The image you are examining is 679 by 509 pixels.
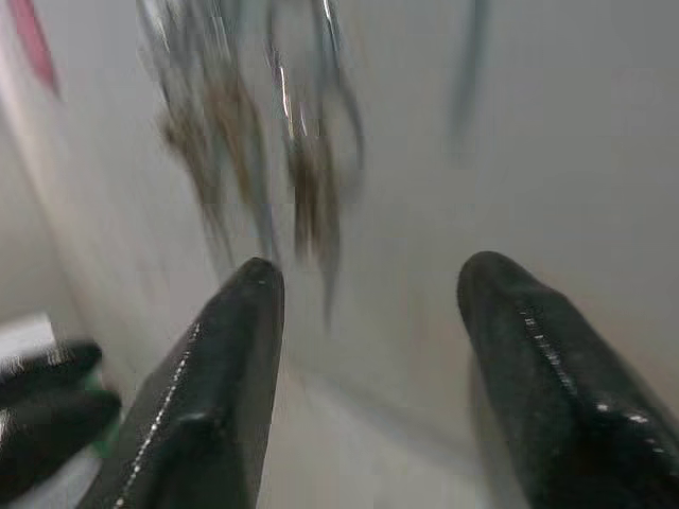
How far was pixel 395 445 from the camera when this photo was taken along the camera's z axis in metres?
0.157

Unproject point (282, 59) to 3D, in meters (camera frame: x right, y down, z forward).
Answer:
(-0.019, -0.063, 0.142)

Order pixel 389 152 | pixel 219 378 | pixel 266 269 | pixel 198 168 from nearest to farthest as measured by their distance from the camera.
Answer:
pixel 219 378 < pixel 266 269 < pixel 389 152 < pixel 198 168

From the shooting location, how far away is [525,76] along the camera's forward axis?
3.21 inches

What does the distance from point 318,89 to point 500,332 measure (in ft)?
0.295

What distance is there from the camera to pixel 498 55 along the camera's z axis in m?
0.085

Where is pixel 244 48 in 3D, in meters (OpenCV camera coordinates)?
(-0.036, -0.076, 0.161)

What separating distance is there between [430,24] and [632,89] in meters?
0.045

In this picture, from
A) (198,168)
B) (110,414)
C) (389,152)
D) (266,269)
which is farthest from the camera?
(198,168)

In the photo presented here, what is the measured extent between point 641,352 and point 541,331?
1.9 cm

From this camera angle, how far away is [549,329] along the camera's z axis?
70 millimetres

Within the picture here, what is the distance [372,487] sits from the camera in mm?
182

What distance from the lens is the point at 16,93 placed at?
866mm

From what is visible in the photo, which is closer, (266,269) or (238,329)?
(238,329)

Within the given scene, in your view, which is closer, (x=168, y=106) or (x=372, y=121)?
(x=372, y=121)

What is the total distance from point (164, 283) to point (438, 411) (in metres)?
0.342

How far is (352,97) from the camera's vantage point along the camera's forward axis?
0.121m

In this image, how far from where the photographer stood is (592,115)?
0.243ft

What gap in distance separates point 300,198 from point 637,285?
109 mm

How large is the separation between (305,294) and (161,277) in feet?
0.915

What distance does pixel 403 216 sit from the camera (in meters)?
0.118

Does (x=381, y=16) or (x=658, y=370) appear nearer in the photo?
(x=658, y=370)

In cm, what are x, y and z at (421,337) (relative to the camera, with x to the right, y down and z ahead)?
(2.4, 2.6, 12.4)
